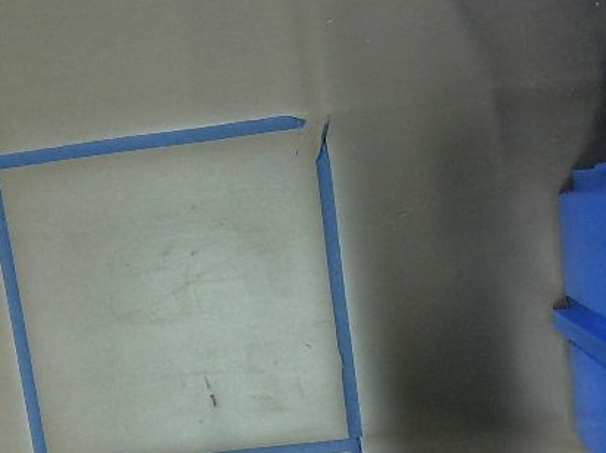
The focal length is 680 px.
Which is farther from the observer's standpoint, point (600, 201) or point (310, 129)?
point (310, 129)

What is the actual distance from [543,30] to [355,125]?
14.0 cm

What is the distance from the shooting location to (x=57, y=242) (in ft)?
1.642

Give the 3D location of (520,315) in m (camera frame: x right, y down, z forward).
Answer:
(0.154, 0.063, 0.475)

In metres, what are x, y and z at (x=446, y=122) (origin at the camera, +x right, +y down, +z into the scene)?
(0.099, -0.072, 0.471)

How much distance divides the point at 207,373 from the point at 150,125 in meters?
0.184

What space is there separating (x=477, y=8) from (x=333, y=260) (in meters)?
0.197

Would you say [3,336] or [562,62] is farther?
[3,336]

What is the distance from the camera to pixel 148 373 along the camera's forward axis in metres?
0.501

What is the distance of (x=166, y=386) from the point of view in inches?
19.72

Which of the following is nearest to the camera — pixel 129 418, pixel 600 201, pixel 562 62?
pixel 600 201

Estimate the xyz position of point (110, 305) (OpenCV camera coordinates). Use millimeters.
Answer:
(-141, 58, 500)

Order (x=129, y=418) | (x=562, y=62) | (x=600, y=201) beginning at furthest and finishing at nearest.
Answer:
(x=129, y=418)
(x=562, y=62)
(x=600, y=201)

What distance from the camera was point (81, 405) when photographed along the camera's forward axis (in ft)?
1.665

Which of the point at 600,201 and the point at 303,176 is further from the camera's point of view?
the point at 303,176

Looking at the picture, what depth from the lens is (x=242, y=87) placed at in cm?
48.1

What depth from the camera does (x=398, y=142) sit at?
1.557 ft

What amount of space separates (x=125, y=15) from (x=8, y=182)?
14.7 cm

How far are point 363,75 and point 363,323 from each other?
17.4cm

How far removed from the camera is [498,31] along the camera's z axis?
46.4 centimetres

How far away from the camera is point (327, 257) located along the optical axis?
1.588ft

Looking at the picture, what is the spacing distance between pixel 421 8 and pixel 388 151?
0.323 ft

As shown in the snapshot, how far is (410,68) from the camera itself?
47.0cm
